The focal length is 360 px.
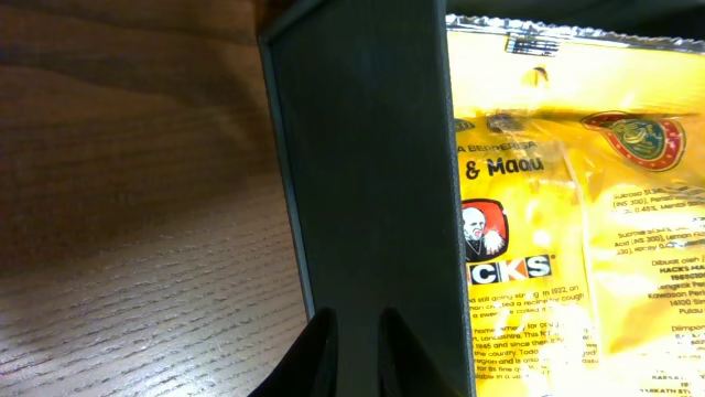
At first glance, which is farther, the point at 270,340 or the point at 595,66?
the point at 270,340

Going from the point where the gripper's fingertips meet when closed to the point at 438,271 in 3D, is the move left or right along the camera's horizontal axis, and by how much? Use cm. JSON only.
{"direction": "right", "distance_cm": 2.1}

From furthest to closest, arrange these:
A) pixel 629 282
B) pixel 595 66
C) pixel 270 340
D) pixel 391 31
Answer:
pixel 270 340 > pixel 595 66 > pixel 629 282 > pixel 391 31

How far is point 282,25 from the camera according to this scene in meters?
0.121

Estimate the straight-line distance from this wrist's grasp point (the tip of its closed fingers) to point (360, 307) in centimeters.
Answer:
2.2

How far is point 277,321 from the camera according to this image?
14.5cm

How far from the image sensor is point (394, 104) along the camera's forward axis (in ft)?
0.278

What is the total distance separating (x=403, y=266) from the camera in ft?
0.310

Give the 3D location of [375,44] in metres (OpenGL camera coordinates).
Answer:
(0.005, 0.037, -0.086)

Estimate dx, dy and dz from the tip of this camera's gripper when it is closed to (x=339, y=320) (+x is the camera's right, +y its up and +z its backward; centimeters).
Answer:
(-0.5, -1.1, -3.8)

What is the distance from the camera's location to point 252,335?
140 millimetres

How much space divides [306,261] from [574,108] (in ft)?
0.380

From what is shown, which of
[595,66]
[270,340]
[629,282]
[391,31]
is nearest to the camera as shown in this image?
[391,31]

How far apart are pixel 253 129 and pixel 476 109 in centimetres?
8.0

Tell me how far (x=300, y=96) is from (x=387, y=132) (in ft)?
0.151

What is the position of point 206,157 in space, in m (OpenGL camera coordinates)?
(-0.052, 0.014, -0.124)

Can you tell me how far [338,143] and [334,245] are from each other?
36 millimetres

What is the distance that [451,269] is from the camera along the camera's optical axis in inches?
3.17

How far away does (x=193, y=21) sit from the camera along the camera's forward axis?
11.7 centimetres

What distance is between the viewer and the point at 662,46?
0.122 m

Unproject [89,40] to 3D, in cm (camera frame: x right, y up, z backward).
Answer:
(-7.7, 4.6, -10.2)

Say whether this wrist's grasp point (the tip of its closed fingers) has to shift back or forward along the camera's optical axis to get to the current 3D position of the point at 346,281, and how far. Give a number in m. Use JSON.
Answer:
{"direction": "forward", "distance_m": 0.026}

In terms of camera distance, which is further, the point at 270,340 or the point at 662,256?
the point at 270,340

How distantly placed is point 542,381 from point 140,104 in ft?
0.489

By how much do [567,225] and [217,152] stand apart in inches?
4.53

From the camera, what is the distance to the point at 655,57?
125mm

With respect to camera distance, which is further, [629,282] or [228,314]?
[228,314]
